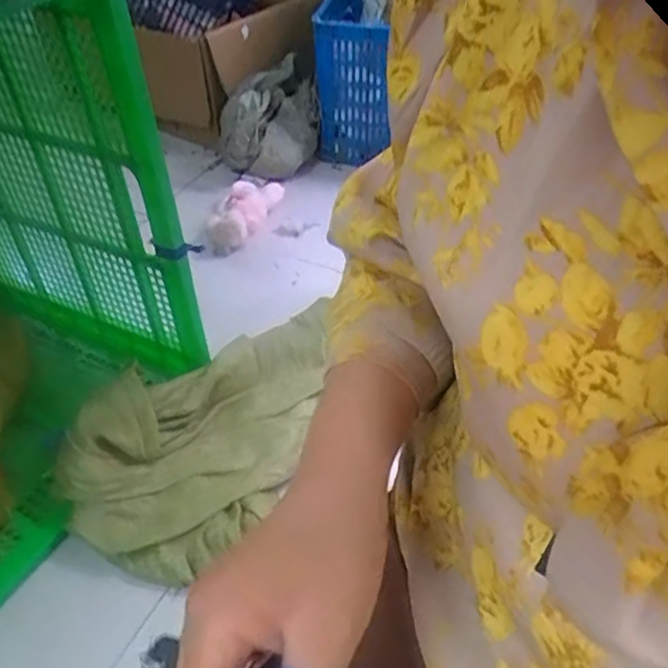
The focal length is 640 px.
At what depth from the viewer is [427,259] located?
0.835 feet

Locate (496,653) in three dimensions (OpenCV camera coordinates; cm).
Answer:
(7.0, 13.8, 27.7)

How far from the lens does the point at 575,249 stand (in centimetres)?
21.2

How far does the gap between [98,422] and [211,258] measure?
19.85 inches

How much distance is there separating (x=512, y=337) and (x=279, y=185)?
4.541ft

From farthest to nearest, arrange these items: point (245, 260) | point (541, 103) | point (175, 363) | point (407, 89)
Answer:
point (245, 260) > point (175, 363) > point (407, 89) > point (541, 103)

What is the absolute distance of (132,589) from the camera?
0.876 metres

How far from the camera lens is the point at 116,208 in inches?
38.42

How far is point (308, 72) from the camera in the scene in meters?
1.639

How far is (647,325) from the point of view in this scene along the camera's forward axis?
204 millimetres

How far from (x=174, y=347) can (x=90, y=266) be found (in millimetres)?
207

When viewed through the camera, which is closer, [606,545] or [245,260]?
[606,545]

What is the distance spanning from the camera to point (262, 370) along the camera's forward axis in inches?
44.47

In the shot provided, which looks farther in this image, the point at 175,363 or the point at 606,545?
the point at 175,363

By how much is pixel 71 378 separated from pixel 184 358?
0.726ft

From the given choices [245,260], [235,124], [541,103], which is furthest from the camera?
[235,124]

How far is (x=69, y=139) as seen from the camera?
952 millimetres

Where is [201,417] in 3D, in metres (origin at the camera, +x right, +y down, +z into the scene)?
(-0.218, 0.136, 1.054)

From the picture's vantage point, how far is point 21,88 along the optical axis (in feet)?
2.895

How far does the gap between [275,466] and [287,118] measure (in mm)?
976

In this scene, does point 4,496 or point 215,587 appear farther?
point 4,496

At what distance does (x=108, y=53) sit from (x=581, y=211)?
29.74 inches

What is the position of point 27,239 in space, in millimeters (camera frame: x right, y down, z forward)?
(-568, -176, 1193)
